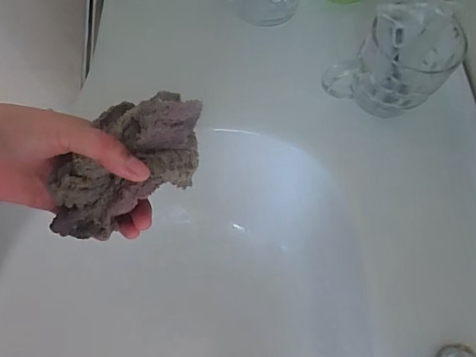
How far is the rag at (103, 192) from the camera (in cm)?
28.8
